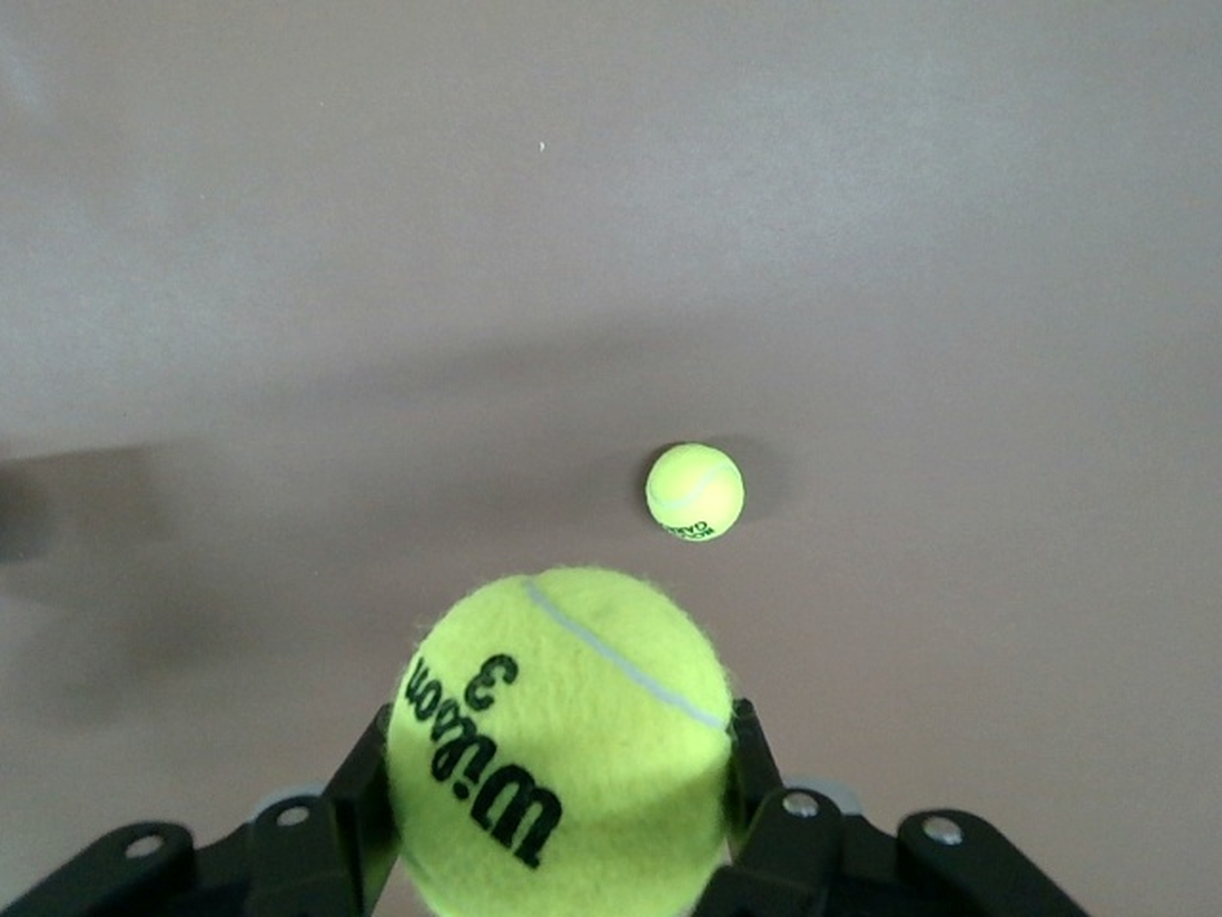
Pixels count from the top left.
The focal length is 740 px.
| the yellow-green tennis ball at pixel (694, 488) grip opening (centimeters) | 6.7 |
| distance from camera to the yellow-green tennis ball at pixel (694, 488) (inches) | 19.7 |
